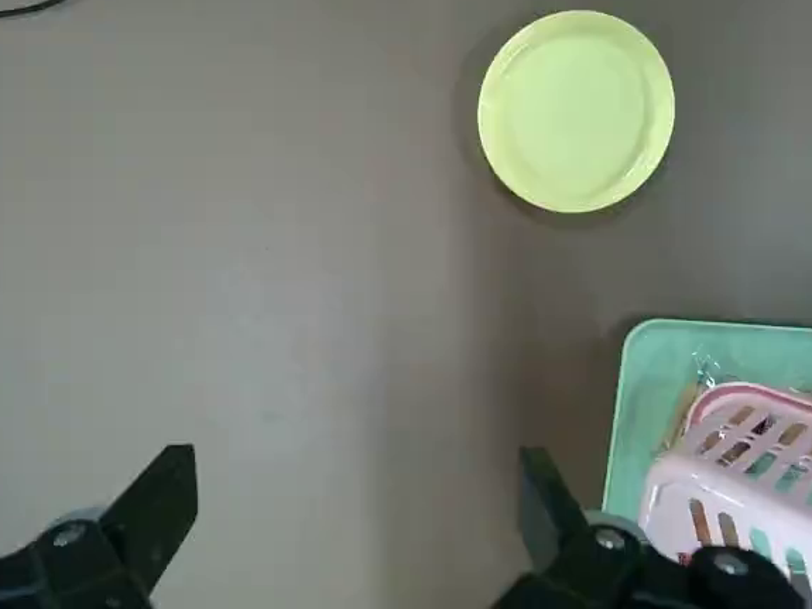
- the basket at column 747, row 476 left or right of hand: Right.
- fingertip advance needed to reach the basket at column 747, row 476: 6.1in.
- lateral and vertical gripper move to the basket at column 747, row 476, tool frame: Right 8.4in, then down 3.3in.
